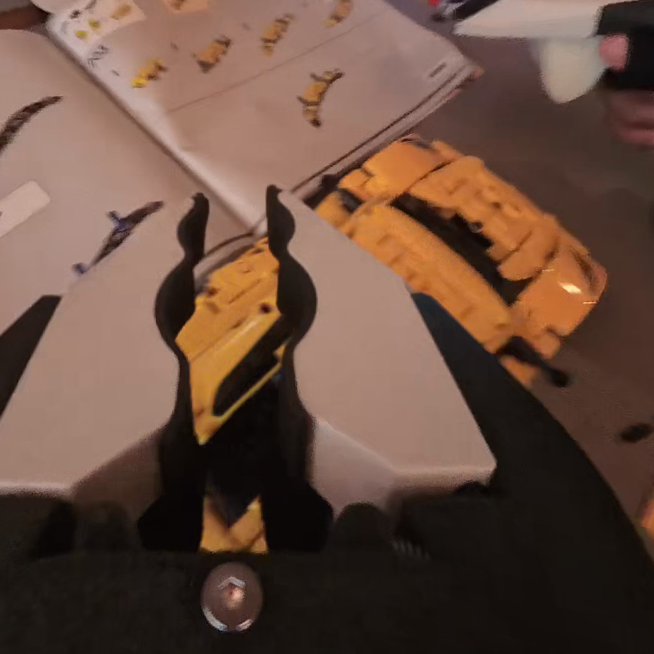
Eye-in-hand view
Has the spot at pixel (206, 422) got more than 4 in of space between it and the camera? Yes
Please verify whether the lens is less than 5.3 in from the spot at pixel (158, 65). No
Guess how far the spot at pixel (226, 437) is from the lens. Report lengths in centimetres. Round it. ~18 cm
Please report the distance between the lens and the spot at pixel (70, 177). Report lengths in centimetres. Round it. ~22 cm
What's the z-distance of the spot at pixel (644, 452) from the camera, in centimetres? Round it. ~29 cm
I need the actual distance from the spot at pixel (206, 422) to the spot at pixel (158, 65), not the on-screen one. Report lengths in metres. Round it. ~0.22 m
